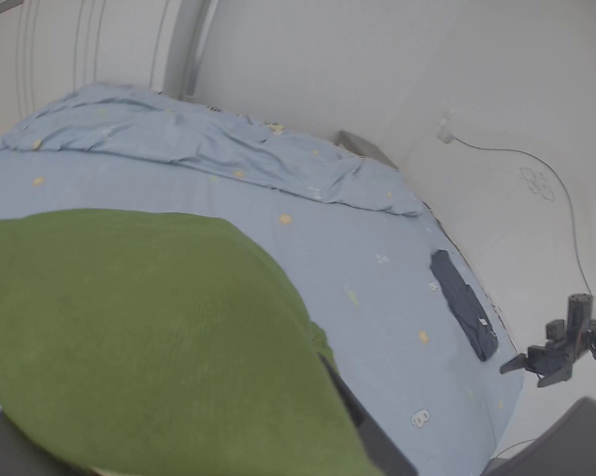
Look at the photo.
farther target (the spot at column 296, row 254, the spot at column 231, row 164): spot at column 231, row 164
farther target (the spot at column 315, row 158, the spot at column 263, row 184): spot at column 315, row 158
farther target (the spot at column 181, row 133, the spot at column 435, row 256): spot at column 435, row 256
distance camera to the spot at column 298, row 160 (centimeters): 65.5
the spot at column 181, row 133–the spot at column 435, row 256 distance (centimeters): 96.2
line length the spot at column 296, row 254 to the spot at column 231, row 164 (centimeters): 31.4
